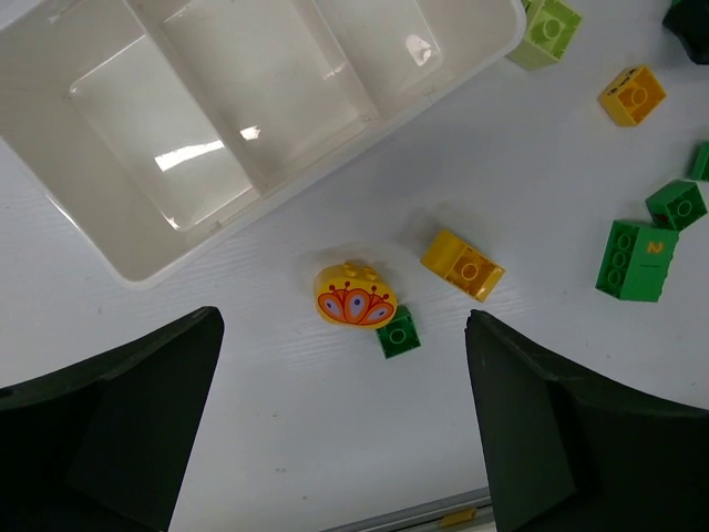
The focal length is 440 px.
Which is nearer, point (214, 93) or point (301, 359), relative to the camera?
point (214, 93)

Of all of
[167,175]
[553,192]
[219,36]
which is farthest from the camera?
[553,192]

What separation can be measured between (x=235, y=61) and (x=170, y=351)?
250 mm

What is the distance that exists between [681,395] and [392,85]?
428mm

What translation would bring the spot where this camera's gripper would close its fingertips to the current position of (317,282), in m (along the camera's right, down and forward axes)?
(-0.023, -0.007, 0.192)

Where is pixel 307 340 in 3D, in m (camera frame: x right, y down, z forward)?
(-0.040, 0.060, 0.369)

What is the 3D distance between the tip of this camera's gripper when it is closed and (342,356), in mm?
235

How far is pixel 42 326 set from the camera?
13.11 inches

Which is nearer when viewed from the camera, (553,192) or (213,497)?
(553,192)

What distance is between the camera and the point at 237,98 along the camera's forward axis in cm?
30.4

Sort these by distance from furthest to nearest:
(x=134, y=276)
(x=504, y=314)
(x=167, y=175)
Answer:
1. (x=504, y=314)
2. (x=167, y=175)
3. (x=134, y=276)

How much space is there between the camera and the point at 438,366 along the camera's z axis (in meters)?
0.394

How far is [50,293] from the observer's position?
0.327 metres

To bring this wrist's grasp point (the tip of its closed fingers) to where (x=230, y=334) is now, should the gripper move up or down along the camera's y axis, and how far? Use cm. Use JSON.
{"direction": "down", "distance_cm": 3.6}

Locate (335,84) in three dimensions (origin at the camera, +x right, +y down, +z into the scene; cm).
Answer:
(-1.4, -13.3, 31.1)

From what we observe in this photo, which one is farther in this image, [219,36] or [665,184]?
[665,184]

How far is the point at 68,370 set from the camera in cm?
9.2

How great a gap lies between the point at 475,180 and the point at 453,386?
0.187m

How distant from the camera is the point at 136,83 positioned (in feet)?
0.962

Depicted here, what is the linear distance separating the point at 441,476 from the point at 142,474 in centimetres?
39.2

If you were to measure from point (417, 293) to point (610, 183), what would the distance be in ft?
0.623

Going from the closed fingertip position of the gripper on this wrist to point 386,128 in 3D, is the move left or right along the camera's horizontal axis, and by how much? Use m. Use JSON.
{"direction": "right", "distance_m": 0.023}

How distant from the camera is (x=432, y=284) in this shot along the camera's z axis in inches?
14.57

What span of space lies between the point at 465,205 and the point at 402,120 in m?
0.136

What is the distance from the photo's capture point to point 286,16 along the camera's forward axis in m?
0.294

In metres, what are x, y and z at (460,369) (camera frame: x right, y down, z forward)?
(0.097, 0.091, 0.398)

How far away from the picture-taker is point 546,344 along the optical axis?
404 mm
